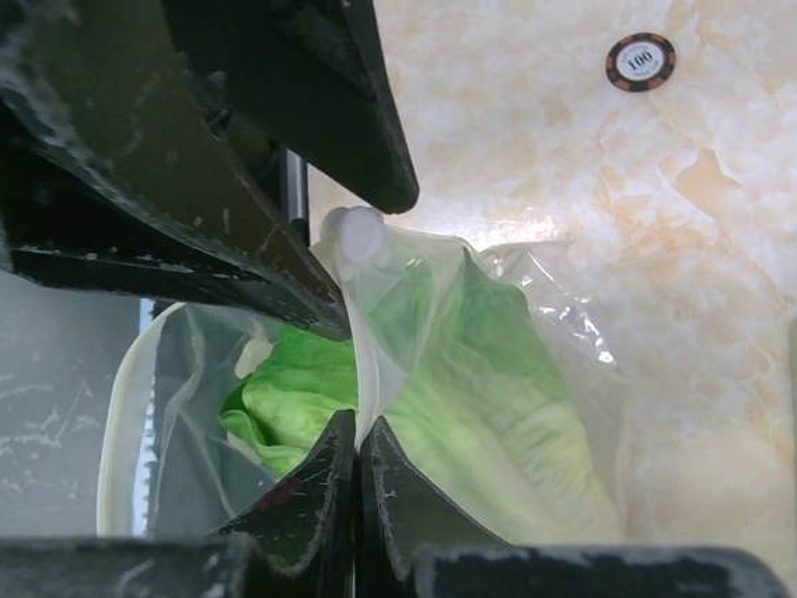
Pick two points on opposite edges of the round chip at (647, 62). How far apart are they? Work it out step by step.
Actual size: about 3.9 cm
Endpoints: (607, 62), (675, 62)
Apparent size = 675 - 607 = 68 px
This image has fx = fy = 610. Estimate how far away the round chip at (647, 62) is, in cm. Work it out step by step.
Distance = focal length * actual size / apparent size = 610 * 3.9 / 68 = 35.0 cm
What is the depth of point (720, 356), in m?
0.319
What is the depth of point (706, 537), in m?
0.302
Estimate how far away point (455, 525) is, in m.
0.080
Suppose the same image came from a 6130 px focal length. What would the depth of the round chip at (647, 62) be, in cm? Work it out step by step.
Distance = focal length * actual size / apparent size = 6130 * 3.9 / 68 = 351.6 cm
